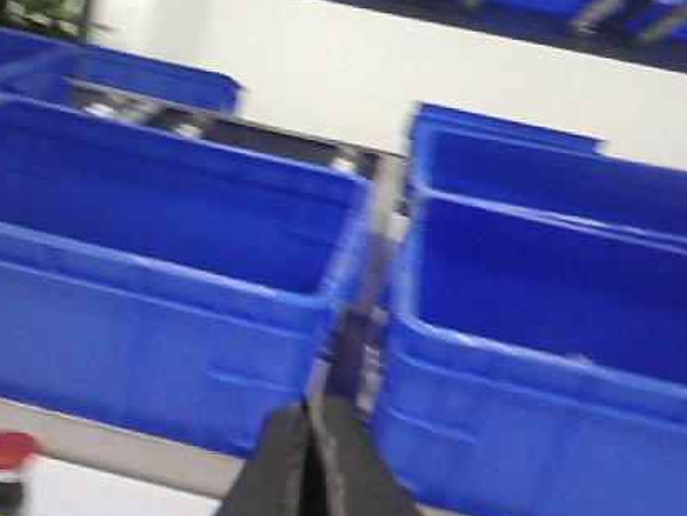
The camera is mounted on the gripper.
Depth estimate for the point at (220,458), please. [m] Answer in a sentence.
The camera depth at the point at (220,458) is 0.632 meters.
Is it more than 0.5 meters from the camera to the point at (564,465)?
Yes
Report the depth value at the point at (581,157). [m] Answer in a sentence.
The point at (581,157) has a depth from the camera of 1.157 meters.
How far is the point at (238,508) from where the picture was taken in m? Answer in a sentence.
The point at (238,508) is at a depth of 0.085 meters.
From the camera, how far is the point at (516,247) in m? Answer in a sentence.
The point at (516,247) appears at a camera distance of 0.873 meters.
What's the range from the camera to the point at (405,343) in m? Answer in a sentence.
The photo places the point at (405,343) at a depth of 0.590 meters.
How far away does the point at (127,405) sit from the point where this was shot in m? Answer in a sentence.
The photo places the point at (127,405) at a depth of 0.637 meters.
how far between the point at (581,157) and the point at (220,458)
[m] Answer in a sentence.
Between the point at (581,157) and the point at (220,458), the distance is 0.735 meters.
